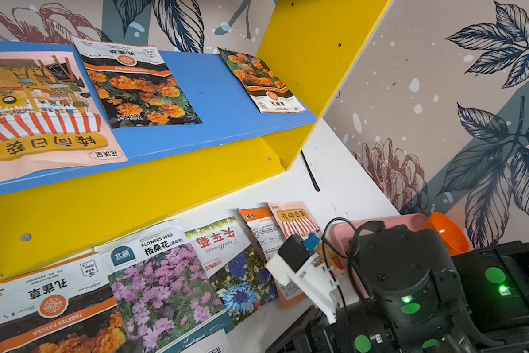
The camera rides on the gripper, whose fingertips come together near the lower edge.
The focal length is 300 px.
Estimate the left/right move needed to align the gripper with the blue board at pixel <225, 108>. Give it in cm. left by 9.9 cm
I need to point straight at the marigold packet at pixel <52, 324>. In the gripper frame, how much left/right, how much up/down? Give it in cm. left by 24.6 cm; down by 17.6 cm
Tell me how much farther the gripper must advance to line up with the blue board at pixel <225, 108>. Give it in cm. 39.9 cm
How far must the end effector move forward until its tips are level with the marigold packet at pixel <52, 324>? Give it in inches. 5.9 in
